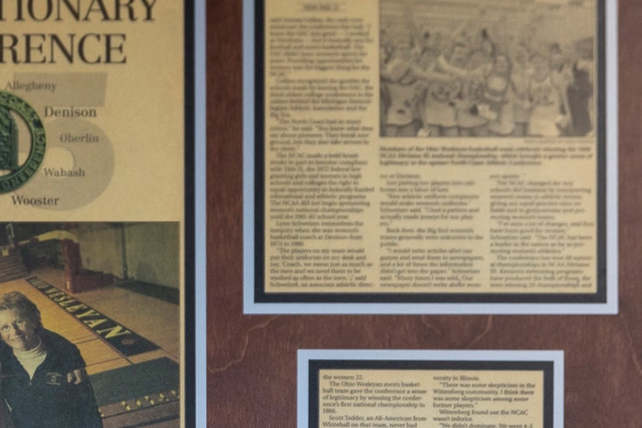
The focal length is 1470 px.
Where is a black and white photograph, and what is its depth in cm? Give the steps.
Pixel: (487, 60)
Edge pixels: (379, 62), (594, 60)
Apparent size = √((594 - 379)² + (62 - 60)²) = 215 px
Actual size ≈ 9.3 cm
Depth = focal length × actual size / apparent size = 1470 × 9.3 / 215 = 63.6 cm
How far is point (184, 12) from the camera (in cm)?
63.5
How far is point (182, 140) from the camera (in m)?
0.635
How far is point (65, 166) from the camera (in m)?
0.635
